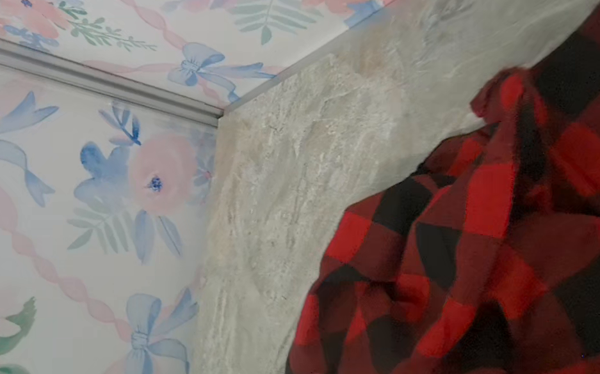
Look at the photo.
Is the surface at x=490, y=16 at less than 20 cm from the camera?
Nope.
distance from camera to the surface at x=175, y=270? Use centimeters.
It's about 74.0 cm away.
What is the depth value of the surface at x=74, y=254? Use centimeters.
About 64.3 cm from the camera.
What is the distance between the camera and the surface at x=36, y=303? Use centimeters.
It's 60.1 cm away.
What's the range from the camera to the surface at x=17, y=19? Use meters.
0.532 m, roughly.
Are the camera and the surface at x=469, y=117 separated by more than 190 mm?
Yep.
